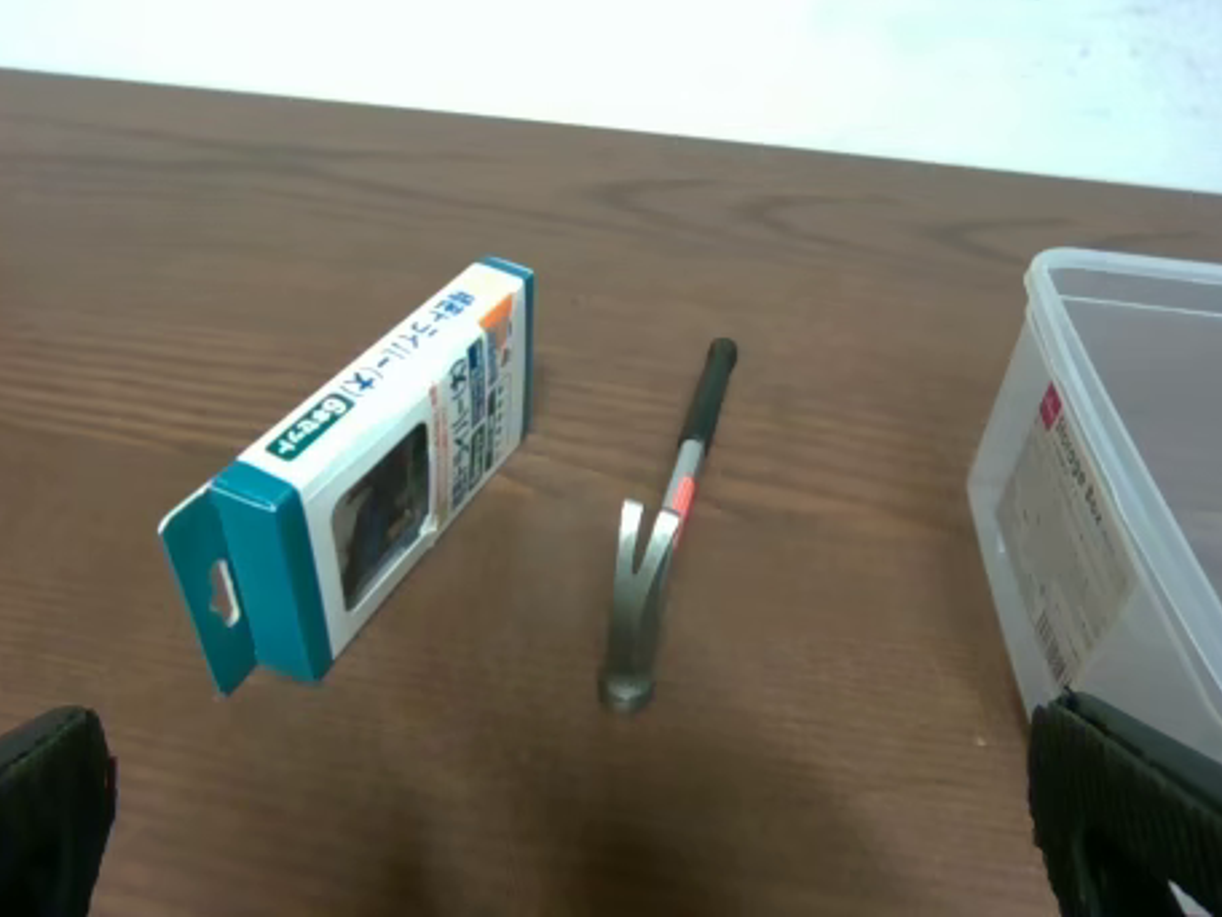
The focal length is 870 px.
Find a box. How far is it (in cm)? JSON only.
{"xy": [298, 540], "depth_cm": 22.6}
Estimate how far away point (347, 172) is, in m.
0.524
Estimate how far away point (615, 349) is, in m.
0.403
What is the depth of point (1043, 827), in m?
0.089
